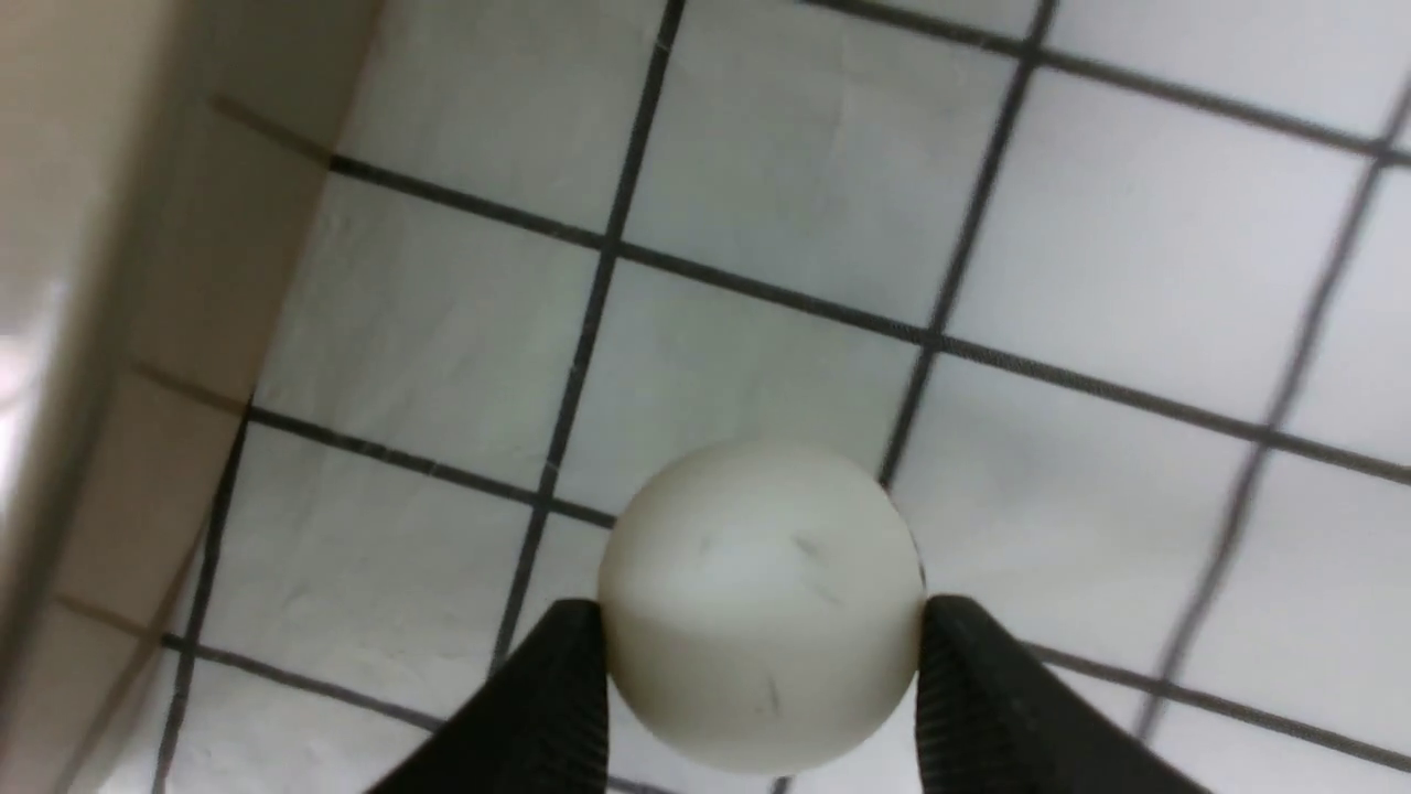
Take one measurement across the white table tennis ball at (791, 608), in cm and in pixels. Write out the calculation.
Real size ≈ 3.7 cm
Edge pixels: (602, 608), (922, 608)
Size in the image = 922 − 602 = 320 px
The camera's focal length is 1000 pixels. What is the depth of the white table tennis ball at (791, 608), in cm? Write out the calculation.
Depth = focal length × real size / size in the image = 1000 × 3.7 / 320 = 11.6 cm
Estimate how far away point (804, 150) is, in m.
0.137
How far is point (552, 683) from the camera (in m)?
0.094
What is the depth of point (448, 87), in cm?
14.0
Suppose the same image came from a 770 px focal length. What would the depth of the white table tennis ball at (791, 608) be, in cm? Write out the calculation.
Depth = focal length × real size / size in the image = 770 × 3.7 / 320 = 8.9 cm
